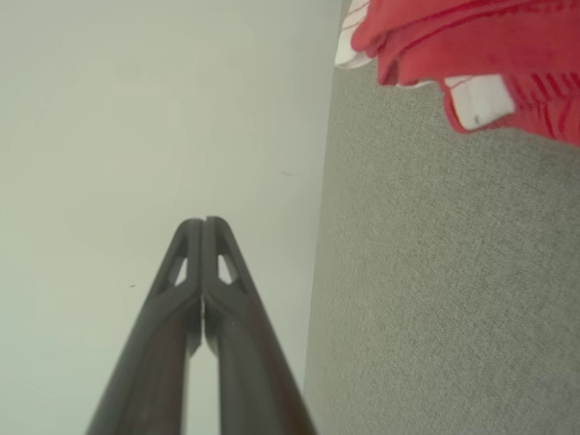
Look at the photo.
**Report the depth value at the garment at pixel (564, 8). In millimeters, please.**
The camera is 99 mm from the garment at pixel (564, 8).

**Need depth of pixel (538, 22) from the camera. In millimeters, please.**
Estimated at 106 mm.

**closest to cam between pixel (377, 415) and pixel (7, 357)?**
Pixel (377, 415), it seems.

**How far is pixel (486, 210) from where the picture was taken? In millimeters, please.**
About 217 mm.

**Report the depth value at pixel (395, 387). In millimeters, please.**
It's roughly 300 mm from the lens.

**Is pixel (563, 360) less than 110 mm out from the lens?**
no

